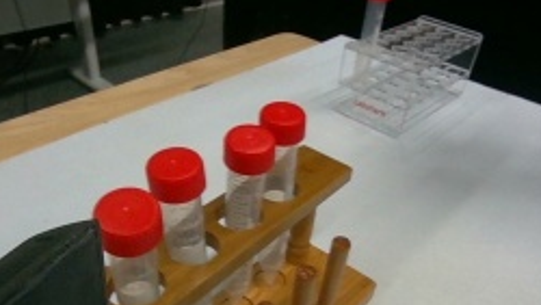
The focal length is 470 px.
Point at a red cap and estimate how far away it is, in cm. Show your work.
Location: (128, 215)
Opposite edges: (127, 189), (127, 256)
Size in the image = 256 − 189 = 67 px
Physical size ≈ 2.1 cm
Distance = focal length × physical size / size in the image = 470 × 2.1 / 67 = 14.7 cm
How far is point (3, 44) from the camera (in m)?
1.941
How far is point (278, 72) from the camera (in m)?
0.567
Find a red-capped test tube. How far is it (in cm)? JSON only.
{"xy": [249, 139], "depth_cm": 18.5}
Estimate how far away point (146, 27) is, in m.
2.360
